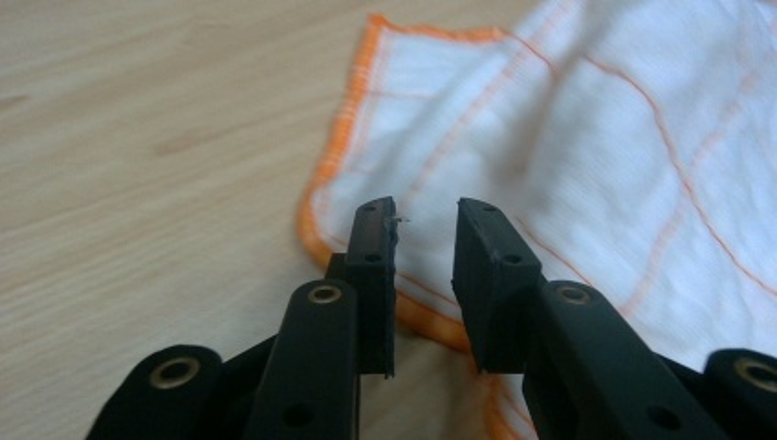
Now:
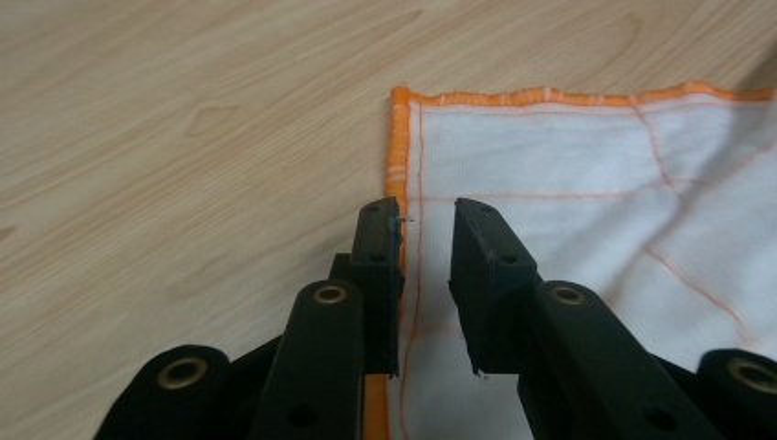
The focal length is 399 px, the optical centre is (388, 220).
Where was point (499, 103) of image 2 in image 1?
[458, 39]
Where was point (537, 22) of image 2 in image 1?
out of view
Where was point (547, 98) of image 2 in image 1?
[496, 37]
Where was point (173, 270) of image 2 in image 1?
[160, 138]
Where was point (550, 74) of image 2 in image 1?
[503, 20]
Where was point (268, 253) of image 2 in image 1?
[244, 131]
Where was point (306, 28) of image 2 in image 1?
out of view
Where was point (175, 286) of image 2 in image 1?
[160, 150]
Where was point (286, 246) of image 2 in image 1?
[260, 127]
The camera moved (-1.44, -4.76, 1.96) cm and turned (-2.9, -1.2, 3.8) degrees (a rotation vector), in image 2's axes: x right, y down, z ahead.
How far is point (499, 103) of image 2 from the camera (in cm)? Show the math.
Same point in image 1: (458, 39)
Lens distortion: small
Corrected for the turn = (458, 39) rotated by (2.9, 1.2, -3.8) degrees = (455, 9)
Shift in y = 9 - 103 = -94 px
Pixels from centre = 9 - 220 = -211 px
Depth = (focal length * move down - pixels from centre * move ahead) / shift = (399 * (-4.76) - (-211) * 1.96) / (-94) = (-1899.24 - (-413.56)) / (-94) = -1485.68 / (-94) = 15.8 cm
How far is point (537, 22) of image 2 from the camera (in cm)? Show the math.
Same point in image 1: out of view, so can't triangulate
Depth: about 17.3 cm
